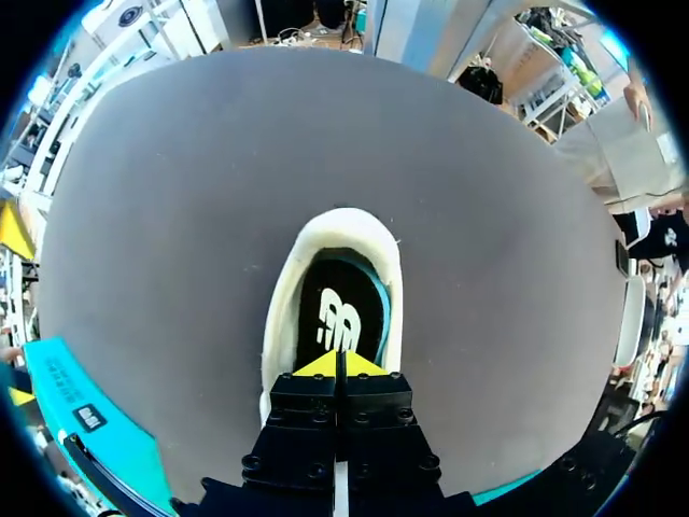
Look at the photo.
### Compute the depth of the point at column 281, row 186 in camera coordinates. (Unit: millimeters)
Approximately 212 millimeters.

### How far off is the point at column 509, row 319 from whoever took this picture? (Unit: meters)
Approximately 0.210 meters.

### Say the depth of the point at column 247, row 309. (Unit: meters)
Approximately 0.200 meters.

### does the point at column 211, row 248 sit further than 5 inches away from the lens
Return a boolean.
True

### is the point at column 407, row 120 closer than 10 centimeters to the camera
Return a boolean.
False

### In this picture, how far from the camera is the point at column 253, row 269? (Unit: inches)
Approximately 8.0 inches.

